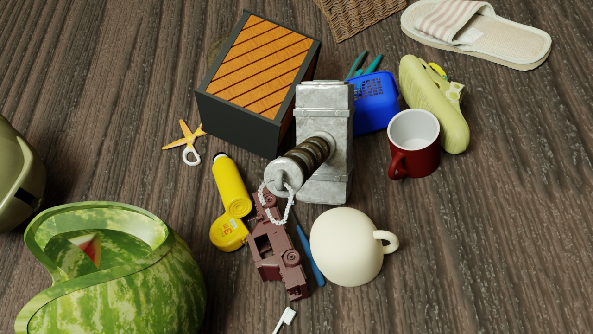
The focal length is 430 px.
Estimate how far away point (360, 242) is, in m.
0.534
